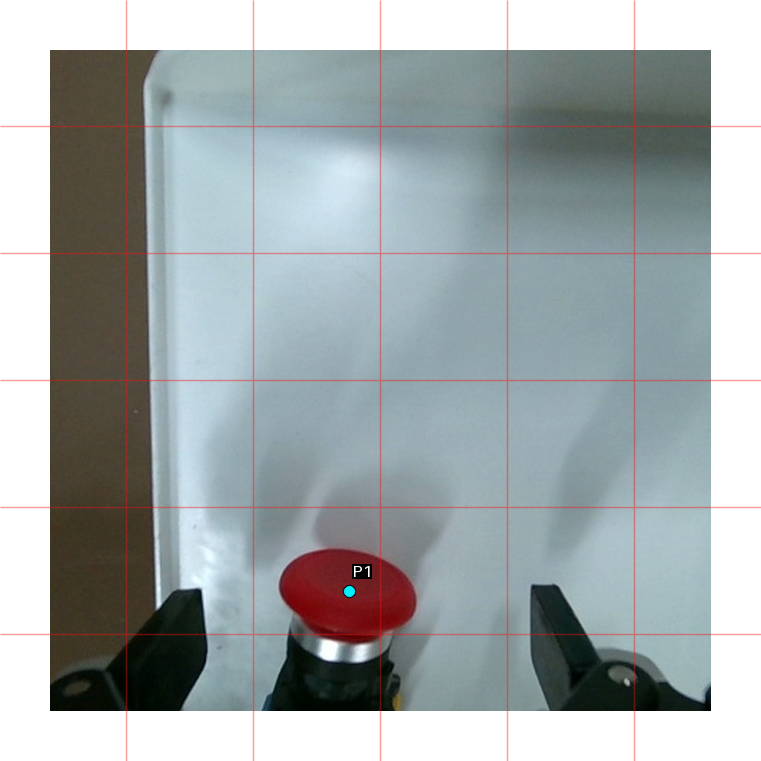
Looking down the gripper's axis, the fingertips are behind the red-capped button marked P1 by 3.5 cm.
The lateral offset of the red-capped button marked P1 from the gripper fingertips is 0.9 cm to the left.
